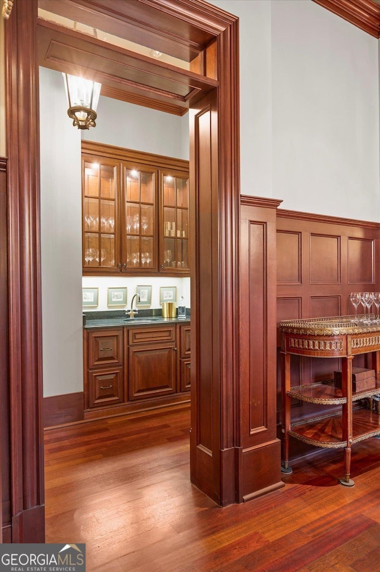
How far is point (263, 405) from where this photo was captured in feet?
7.77

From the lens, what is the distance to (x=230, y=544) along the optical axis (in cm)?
184

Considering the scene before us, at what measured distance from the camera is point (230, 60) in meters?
2.20

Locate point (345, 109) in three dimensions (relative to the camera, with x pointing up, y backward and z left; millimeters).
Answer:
(1525, -3188, -1345)

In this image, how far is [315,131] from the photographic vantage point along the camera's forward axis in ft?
9.71

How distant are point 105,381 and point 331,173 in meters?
2.85

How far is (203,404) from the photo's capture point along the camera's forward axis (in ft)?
7.72

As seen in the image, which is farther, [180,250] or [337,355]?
[180,250]

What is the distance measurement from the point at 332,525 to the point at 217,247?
165 centimetres

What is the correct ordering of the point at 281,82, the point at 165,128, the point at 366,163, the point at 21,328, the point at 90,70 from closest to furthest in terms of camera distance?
the point at 21,328 < the point at 90,70 < the point at 281,82 < the point at 366,163 < the point at 165,128

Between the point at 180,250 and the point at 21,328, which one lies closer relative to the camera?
the point at 21,328

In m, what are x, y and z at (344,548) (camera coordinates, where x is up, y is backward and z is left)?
(-1.29, -1.81, -0.76)

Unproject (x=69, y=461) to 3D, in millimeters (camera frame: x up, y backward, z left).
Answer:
(-1321, -2771, 906)

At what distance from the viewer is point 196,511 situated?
6.94 ft

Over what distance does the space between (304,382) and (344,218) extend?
4.69 ft

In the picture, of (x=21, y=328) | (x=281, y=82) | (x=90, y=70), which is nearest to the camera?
(x=21, y=328)

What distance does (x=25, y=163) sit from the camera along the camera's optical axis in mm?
1608

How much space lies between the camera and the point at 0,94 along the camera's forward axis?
1.56 m

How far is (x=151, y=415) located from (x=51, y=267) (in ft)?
5.80

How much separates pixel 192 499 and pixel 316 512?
722 millimetres

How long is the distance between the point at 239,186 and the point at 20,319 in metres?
1.43

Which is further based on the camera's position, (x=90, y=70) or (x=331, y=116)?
(x=331, y=116)

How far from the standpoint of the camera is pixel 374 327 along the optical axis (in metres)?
2.52
